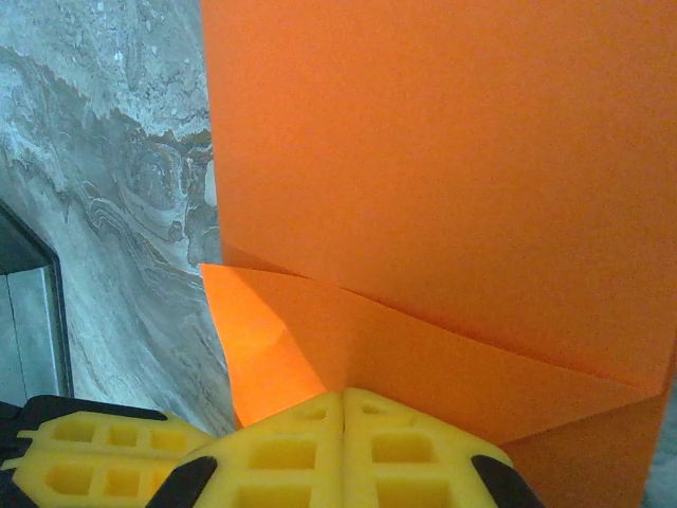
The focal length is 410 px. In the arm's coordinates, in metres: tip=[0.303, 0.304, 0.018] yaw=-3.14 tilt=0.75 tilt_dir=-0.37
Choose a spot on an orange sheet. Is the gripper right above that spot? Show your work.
Orange sheet: at (459, 164)
Where the gripper would land: (348, 408)
Gap right in the image ≈ 0.025 m
Gap up in the image ≈ 0.054 m
Image right, in the arm's axes = (cos(yaw), sin(yaw)) = (cos(-3.14), sin(-3.14)) = (-1.000, -0.002)
Image up, in the arm's axes = (-sin(yaw), cos(yaw)) = (0.002, -1.000)
Move = gap right · image right + gap up · image up = 0.025 · (-1.000, -0.002) + 0.054 · (0.002, -1.000) = (-0.025, -0.054) m
Goal = tip + move = (0.303, 0.304) + (-0.025, -0.054) = (0.278, 0.250) m
Distance to move = √((-0.025)² + (-0.054)²) = 0.060 m
Lined up (within 0.02 m)? 0.060 ≥ 0.02, so no
